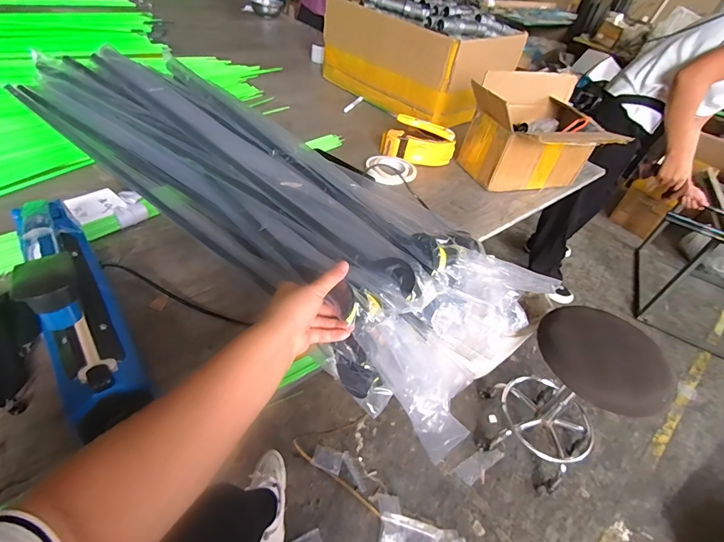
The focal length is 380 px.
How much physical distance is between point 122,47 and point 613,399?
1.602 meters

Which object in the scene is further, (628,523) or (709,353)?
(709,353)

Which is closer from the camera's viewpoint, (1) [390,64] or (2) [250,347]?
(2) [250,347]

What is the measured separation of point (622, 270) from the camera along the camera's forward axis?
188.9 centimetres

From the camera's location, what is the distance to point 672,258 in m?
2.032

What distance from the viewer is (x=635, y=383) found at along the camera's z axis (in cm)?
84.7

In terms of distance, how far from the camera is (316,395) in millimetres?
1248

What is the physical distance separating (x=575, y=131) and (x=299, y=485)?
111.5 centimetres

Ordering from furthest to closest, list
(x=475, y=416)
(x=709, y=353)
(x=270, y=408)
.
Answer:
(x=709, y=353) > (x=475, y=416) > (x=270, y=408)

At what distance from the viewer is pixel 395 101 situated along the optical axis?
41.58 inches

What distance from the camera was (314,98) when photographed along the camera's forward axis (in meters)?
1.093

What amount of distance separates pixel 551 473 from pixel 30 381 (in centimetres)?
125.9

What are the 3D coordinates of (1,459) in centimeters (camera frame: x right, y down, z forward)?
(-32.4, 16.9, 34.5)

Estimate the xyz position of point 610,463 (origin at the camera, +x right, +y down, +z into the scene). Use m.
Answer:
(0.777, 0.602, 1.200)

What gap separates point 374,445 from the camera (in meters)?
1.175

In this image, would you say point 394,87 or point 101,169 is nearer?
point 101,169

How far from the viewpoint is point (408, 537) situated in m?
0.981

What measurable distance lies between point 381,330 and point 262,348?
0.129 meters

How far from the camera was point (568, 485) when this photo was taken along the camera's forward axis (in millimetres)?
1139

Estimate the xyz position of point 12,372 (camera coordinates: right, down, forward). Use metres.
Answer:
(-0.362, 0.106, 0.398)

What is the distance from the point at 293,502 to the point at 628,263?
6.198 feet

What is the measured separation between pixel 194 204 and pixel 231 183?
0.223ft

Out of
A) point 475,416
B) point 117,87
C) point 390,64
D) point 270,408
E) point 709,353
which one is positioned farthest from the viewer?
point 709,353
